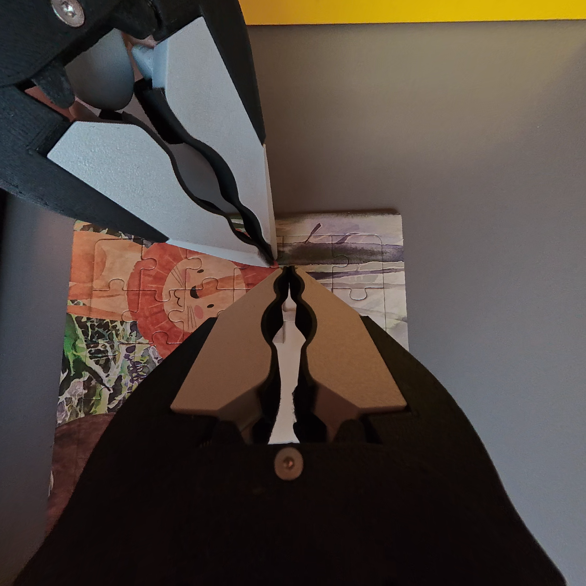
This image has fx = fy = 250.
1. Which is closer to where the photo was taken from, pixel column 281, row 180 or pixel column 212, row 364?
pixel column 212, row 364
2. Camera-wise, pixel column 216, row 106 or pixel column 527, row 31, which is closer?
pixel column 216, row 106
3. From where this photo was taken, how far away is pixel column 333, row 384, in cm?
7.1
4. In this photo, does pixel column 363, row 184 lie less than 6.9 centimetres from the point the shot was taken from?
no
5. Tell me how far into the scene pixel column 96, row 256 sits, measured from the camera. I need it in cm.
16.4
6. I need the actual distance from pixel column 96, row 256 to pixel column 216, row 106, not the on-screen one. I need it in cm.
13.5
